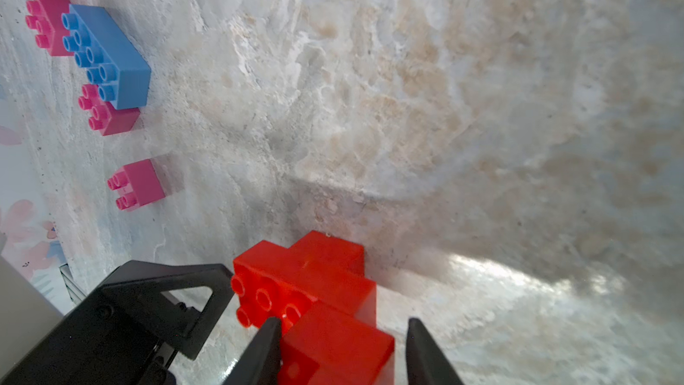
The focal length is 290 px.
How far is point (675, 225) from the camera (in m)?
0.078
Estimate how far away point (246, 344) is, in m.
0.230
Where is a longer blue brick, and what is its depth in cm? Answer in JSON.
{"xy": [107, 51], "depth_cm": 18.2}
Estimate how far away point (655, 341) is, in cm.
8.8
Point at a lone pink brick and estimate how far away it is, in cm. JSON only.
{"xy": [138, 182], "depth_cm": 22.2}
